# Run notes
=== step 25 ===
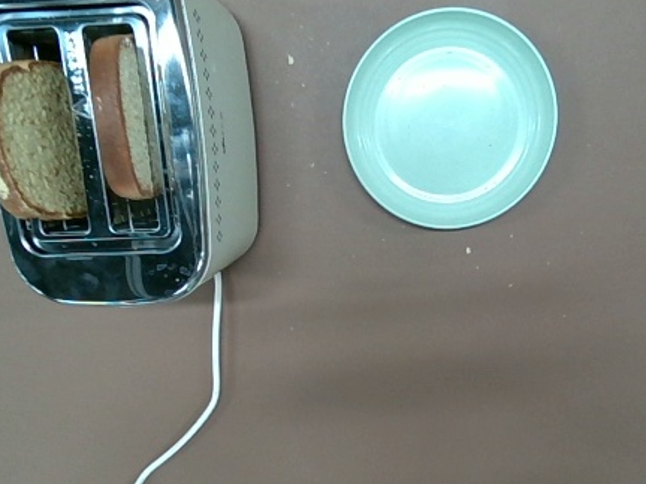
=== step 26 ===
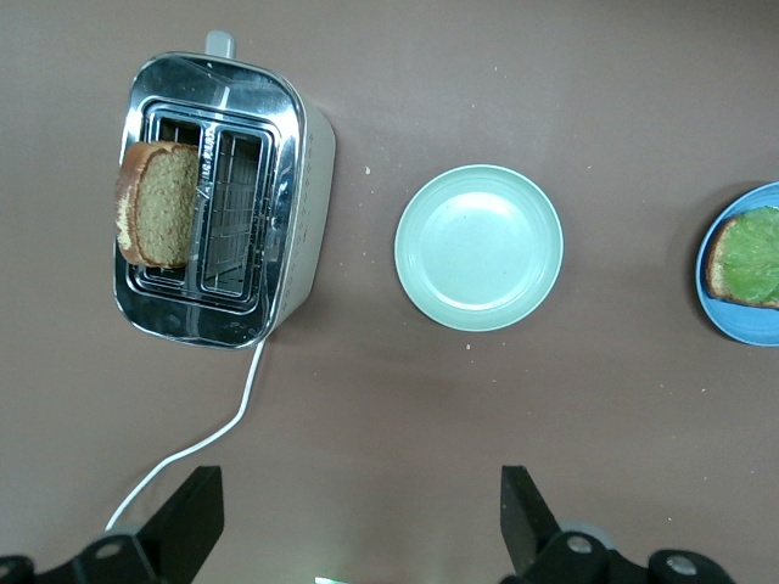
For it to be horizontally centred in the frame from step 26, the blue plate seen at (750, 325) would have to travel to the left.
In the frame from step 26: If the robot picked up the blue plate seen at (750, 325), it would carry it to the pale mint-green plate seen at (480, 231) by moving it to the left in the frame.
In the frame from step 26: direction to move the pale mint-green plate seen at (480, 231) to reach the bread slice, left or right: left
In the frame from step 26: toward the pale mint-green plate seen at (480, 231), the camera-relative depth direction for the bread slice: farther
